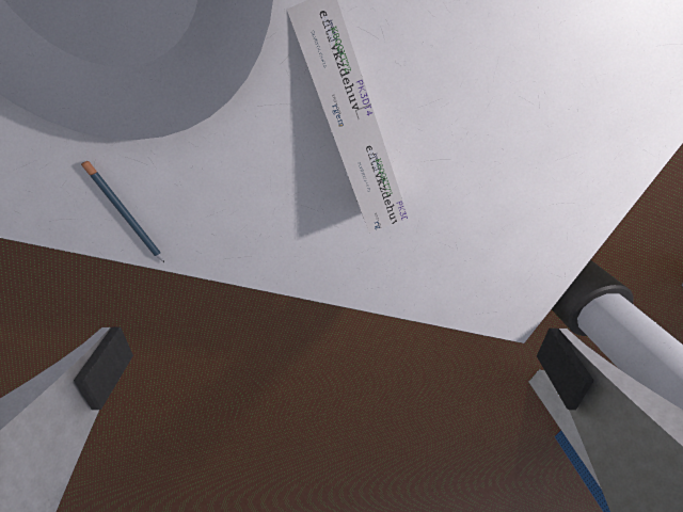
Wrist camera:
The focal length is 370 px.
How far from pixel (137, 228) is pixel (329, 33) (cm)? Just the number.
25.9

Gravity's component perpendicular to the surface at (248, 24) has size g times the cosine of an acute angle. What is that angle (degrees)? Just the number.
11

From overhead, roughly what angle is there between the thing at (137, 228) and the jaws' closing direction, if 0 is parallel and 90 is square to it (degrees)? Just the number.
69

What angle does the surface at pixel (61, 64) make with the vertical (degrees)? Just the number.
73

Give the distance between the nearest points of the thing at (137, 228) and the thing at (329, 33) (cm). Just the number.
21.4

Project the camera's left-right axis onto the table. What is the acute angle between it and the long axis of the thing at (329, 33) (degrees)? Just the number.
70

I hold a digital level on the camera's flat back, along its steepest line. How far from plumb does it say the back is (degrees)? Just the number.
58

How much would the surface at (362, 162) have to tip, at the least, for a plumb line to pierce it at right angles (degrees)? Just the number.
14

